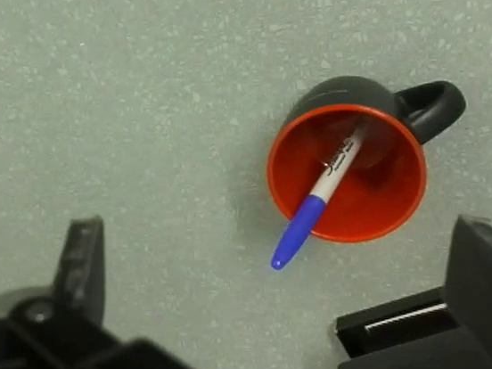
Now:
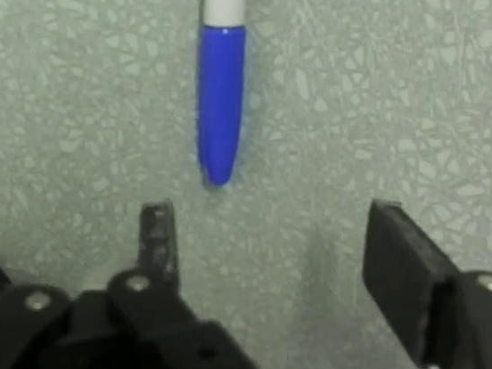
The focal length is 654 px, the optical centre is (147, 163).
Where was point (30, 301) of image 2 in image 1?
on the gripper
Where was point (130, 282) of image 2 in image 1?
on the gripper
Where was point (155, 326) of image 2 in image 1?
on the gripper
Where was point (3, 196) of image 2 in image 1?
[388, 38]
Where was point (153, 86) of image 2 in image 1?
out of view
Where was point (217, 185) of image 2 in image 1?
moved
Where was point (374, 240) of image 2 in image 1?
on the gripper
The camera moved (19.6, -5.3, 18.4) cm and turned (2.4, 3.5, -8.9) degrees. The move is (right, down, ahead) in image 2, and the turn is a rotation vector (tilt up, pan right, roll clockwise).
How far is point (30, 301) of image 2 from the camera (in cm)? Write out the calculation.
In image 1: it moves with the camera, so can't triangulate
Depth ≈ 11.5 cm
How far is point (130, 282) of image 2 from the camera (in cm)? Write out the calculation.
In image 1: it moves with the camera, so can't triangulate
Depth ≈ 12.4 cm
